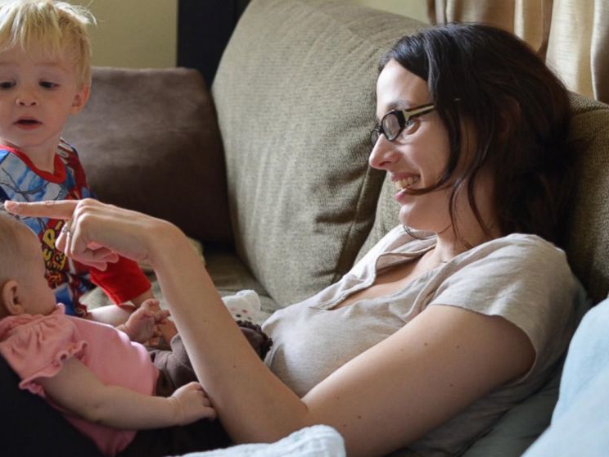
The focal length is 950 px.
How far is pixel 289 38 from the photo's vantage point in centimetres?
256

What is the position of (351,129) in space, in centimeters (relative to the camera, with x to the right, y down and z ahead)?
(10, -21, 200)

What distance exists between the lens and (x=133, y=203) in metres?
2.68

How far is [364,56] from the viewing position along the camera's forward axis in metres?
2.09

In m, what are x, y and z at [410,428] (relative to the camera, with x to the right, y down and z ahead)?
(0.13, 0.25, 1.22)

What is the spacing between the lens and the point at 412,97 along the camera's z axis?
1459mm

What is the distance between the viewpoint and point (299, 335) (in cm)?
143

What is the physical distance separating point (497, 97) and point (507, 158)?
9cm

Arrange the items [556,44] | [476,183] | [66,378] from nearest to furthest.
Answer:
[66,378], [476,183], [556,44]

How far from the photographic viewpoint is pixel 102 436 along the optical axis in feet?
4.08

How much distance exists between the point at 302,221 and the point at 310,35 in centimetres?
57

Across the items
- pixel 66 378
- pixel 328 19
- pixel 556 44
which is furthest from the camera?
pixel 328 19

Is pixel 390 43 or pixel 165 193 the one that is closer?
pixel 390 43

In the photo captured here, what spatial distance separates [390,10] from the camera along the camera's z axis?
3138 millimetres

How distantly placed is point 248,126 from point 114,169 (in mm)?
405

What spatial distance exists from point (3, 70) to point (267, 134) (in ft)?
2.57

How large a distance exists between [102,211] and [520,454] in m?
0.63

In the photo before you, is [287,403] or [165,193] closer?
[287,403]

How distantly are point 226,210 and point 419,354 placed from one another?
5.36ft

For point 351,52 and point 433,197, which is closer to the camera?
point 433,197

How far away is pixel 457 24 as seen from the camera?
150 centimetres

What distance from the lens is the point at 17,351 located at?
1159 mm

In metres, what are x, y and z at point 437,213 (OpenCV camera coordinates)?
(0.20, -0.02, 1.46)
